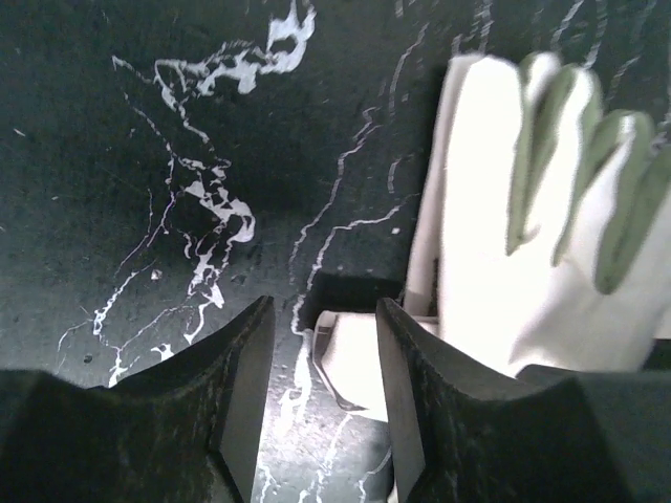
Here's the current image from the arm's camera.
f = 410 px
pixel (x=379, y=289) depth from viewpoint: 19.6 cm
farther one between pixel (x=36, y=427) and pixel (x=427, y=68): Pixel (x=427, y=68)
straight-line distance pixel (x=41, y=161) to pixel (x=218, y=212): 6.0 cm
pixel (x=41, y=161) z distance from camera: 13.4 cm
